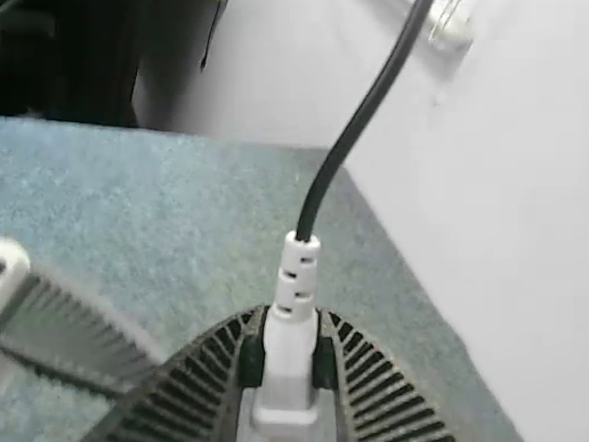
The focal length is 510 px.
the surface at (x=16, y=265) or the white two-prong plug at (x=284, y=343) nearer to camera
the white two-prong plug at (x=284, y=343)
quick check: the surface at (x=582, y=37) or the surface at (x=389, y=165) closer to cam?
the surface at (x=582, y=37)
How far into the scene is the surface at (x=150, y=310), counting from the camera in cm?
49.9 centimeters
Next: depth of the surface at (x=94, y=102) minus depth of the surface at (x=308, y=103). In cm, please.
56.4 centimeters
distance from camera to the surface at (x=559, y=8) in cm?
53.3 centimeters
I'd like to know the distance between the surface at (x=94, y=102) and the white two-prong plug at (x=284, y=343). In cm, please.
153.6 centimeters
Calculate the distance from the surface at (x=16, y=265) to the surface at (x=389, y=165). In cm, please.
65.4 centimeters
